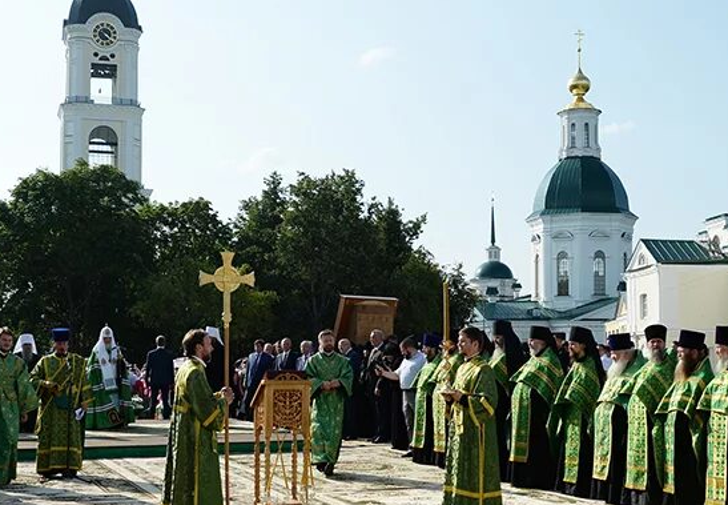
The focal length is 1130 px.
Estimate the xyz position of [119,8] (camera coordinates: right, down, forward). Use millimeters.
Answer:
(-13619, -13517, 64218)

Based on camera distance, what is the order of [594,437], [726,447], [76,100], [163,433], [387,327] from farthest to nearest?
[76,100] → [387,327] → [163,433] → [594,437] → [726,447]

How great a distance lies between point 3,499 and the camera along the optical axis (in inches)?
458

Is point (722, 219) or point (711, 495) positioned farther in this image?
point (722, 219)

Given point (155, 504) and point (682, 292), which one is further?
point (682, 292)

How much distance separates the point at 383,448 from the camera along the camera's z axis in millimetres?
18576

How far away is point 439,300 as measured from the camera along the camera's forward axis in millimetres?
47076

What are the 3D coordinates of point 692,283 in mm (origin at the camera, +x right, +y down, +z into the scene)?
(15077, 1416, 51273)

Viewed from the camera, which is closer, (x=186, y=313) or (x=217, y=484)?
(x=217, y=484)

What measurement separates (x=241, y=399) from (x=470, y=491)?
13.0m

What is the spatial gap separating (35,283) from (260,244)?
9412mm

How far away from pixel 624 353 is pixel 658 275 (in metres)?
40.8

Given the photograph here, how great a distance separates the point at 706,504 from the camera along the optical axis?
413 inches

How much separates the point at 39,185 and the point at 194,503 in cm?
3609

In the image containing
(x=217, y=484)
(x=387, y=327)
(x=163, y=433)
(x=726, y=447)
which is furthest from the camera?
(x=387, y=327)

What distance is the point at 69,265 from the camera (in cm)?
4228

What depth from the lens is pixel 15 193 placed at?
140 ft

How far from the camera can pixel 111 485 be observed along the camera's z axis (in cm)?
1293

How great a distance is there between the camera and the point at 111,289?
4332 cm

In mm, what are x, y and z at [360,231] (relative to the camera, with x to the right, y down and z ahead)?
(-145, -841, 46087)

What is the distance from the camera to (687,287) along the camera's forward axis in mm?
51300

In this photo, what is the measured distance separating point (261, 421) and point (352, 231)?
3565cm

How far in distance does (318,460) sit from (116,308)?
98.9 ft
